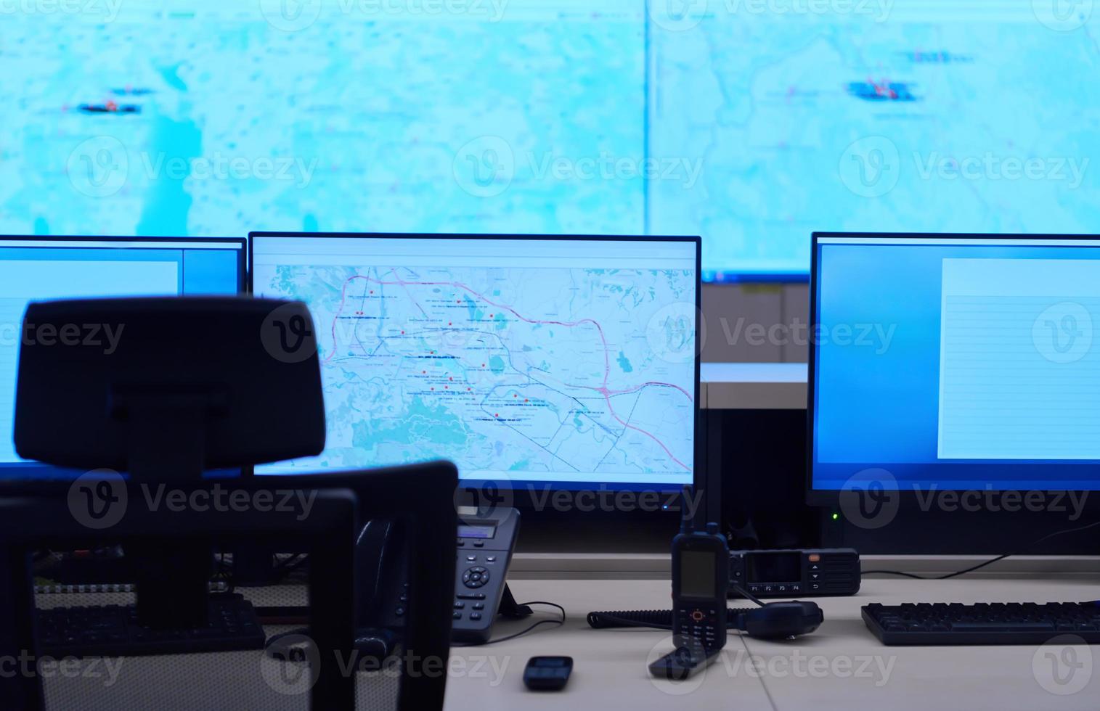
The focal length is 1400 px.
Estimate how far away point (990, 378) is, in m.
2.543
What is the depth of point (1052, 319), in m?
2.531
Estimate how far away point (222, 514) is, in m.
1.720
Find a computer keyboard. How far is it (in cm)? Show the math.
Location: (140, 638)
Edges: (38, 632), (261, 630)
Size in the image = sqrt((261 - 38)^2 + (632 - 630)^2) = 223 px
True size ≈ 29.0 cm
Distance from the camera = focal length * true size / size in the image = 1400 * 29.0 / 223 = 182.1 cm
